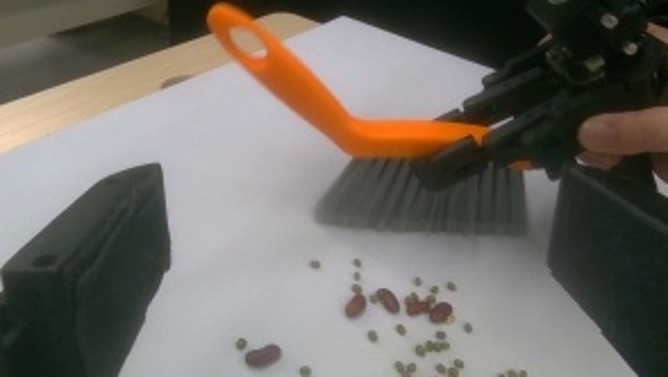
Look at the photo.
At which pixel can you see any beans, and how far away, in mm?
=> (387, 298), 284mm
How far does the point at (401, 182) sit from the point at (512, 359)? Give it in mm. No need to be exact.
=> 148
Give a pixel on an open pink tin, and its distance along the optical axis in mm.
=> Open pink tin not found
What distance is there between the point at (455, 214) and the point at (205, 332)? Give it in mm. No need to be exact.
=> 189
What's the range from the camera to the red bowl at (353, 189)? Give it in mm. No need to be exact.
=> Not in this picture
